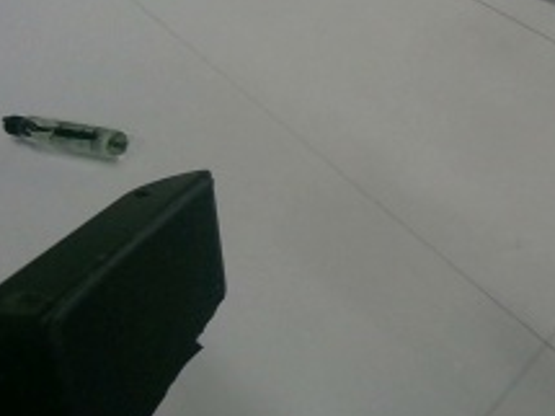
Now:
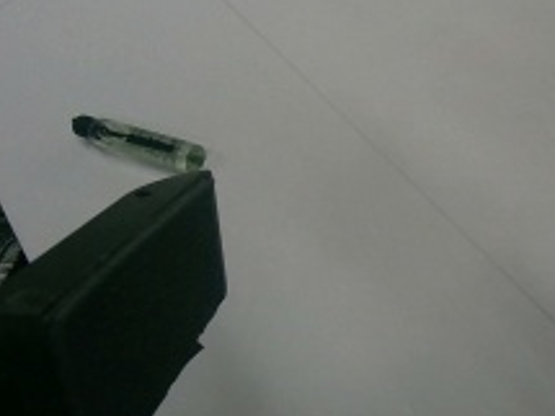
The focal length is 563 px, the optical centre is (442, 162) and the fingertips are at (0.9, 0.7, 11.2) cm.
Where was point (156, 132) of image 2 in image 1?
[80, 124]
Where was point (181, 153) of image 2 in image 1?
[104, 141]
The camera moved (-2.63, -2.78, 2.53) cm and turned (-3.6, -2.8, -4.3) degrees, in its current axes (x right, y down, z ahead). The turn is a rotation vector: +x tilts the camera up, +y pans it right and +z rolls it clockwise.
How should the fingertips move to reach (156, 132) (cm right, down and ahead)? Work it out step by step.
In image 1: (80, 124)
Lens distortion: small
Without the rotation = (80, 124) rotated by (3.6, 2.8, 4.3) degrees = (120, 64)
Disparity in y = 64 - 132 = -68 px
Pixels from centre = 64 - 162 = -98 px
Depth = (focal length * move down - pixels from centre * move ahead) / disparity = (563 * (-2.78) - (-98) * 2.53) / (-68) = (-1565.14 - (-247.94)) / (-68) = -1317.2 / (-68) = 19.4 cm
Right of the camera = (x - centre x) * depth / focal length = (156 - 442) * 19.4 / 563 = -9.9 cm
Down from the camera = (y - centre y) * depth / focal length = (132 - 162) * 19.4 / 563 = -1.0 cm
From the fingertips = (right, down, depth) - fingertips = (-9.9, -1.0, 19.4) - (0.9, 0.7, 11.2) = (-10.8, -1.7, 8.2) cm
Between the fingers? no
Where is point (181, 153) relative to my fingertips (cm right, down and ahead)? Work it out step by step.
In image 1: (104, 141)
Lens distortion: small
Without the rotation = (104, 141) rotated by (3.6, 2.8, 4.3) degrees = (142, 83)
Disparity in y = 83 - 153 = -70 px
Pixels from centre = 83 - 162 = -79 px
Depth = (focal length * move down - pixels from centre * move ahead) / disparity = (563 * (-2.78) - (-79) * 2.53) / (-70) = (-1565.14 - (-199.87)) / (-70) = -1365.27 / (-70) = 19.5 cm
Right of the camera = (x - centre x) * depth / focal length = (181 - 442) * 19.5 / 563 = -9.0 cm
Down from the camera = (y - centre y) * depth / focal length = (153 - 162) * 19.5 / 563 = -0.3 cm
From the fingertips = (right, down, depth) - fingertips = (-9.0, -0.3, 19.5) - (0.9, 0.7, 11.2) = (-9.9, -1.0, 8.3) cm
Between the fingers? no
